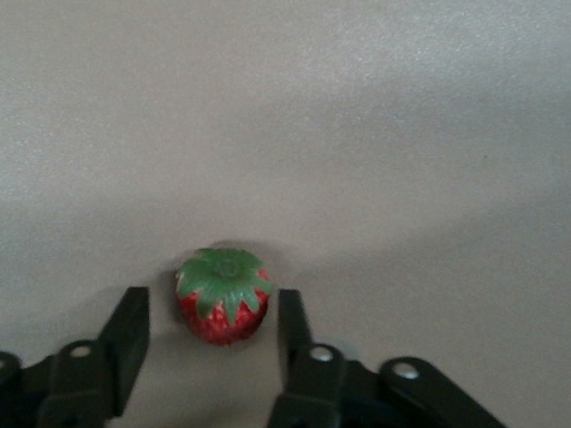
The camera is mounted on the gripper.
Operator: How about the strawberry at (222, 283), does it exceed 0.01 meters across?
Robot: Yes.
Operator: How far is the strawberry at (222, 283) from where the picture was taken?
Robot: Around 147 millimeters.
